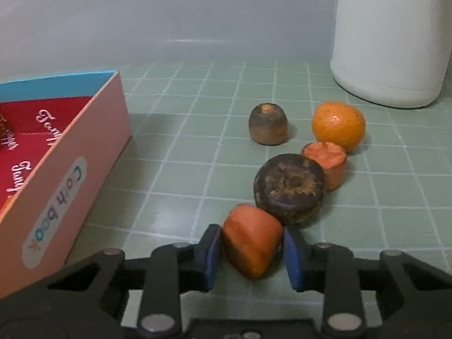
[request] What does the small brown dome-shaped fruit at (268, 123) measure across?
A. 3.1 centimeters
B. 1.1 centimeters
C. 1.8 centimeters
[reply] A
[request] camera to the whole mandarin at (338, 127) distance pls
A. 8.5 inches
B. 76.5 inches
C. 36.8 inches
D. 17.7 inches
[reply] A
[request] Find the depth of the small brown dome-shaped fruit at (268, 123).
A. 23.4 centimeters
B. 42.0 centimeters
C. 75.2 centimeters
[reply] A
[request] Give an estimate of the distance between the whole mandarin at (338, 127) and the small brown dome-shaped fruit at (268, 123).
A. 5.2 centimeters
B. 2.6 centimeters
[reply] A
